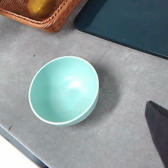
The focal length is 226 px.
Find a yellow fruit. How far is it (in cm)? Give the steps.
Pixel: (40, 5)
Opposite edges: (26, 7), (54, 4)
Apparent size = √((54 - 26)² + (7 - 4)²) = 28 px
Actual size ≈ 6.4 cm
Depth = focal length · actual size / apparent size = 226 · 6.4 / 28 = 51.7 cm
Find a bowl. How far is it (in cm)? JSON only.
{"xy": [64, 91], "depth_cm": 41.6}
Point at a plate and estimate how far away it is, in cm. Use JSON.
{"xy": [148, 20], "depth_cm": 44.0}
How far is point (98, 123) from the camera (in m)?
0.370
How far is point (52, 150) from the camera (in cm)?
37.1
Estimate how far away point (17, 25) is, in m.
0.570
